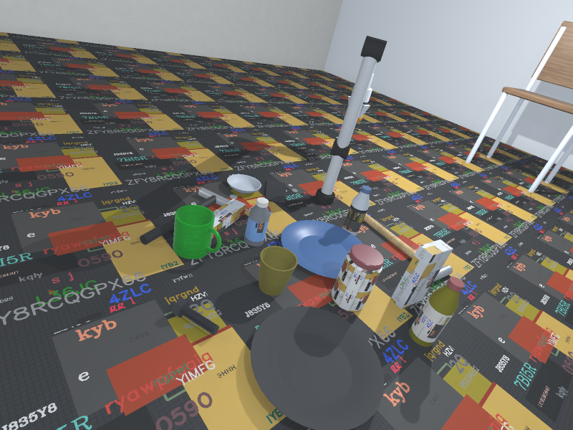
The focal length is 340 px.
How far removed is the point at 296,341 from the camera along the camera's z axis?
26.37 inches

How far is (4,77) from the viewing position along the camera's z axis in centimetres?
152.4

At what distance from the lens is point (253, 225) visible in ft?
2.86

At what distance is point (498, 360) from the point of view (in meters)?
0.76

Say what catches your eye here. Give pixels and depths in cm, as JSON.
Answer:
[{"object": "bowl", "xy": [243, 183], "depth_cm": 118.0}, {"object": "bolt", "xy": [193, 316], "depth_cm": 64.3}, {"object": "jar", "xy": [357, 277], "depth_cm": 72.3}, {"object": "hammer", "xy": [170, 223], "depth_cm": 86.2}]

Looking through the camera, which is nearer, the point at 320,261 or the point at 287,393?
the point at 287,393

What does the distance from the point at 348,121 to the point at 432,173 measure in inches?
37.34

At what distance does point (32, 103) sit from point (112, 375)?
1304mm

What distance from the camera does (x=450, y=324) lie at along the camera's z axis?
0.82 meters

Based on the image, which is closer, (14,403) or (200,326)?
(14,403)

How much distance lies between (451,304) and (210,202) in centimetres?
67.9

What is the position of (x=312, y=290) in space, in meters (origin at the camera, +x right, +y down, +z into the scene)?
(0.063, 0.182, 0.810)

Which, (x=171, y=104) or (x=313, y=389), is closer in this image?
(x=313, y=389)

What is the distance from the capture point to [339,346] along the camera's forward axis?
0.68 meters

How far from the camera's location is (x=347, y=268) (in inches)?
29.04

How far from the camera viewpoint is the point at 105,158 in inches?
44.01

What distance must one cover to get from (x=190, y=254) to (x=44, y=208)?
39.3cm

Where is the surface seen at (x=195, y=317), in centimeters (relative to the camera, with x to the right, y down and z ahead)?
(-17.4, 19.5, 64.2)
